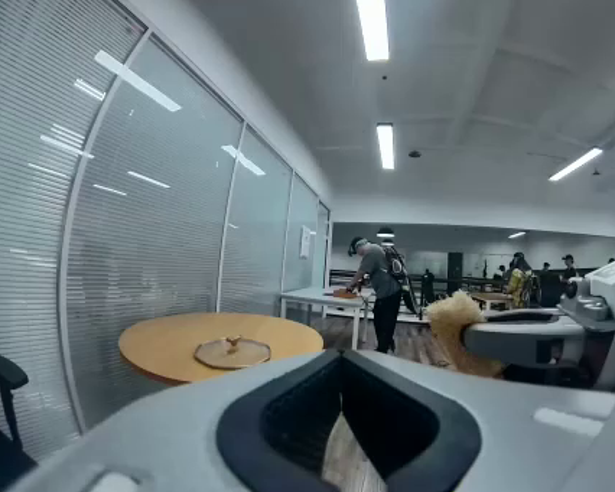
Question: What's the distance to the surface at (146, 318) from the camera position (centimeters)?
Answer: 117.6 centimeters.

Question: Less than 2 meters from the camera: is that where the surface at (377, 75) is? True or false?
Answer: False.

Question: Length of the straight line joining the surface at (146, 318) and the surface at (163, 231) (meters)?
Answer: 0.544 meters.

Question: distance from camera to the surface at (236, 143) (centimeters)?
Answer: 184.8 centimeters.

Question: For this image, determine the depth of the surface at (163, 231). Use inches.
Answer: 51.0 inches.

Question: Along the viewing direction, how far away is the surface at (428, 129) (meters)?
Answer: 3.304 meters.

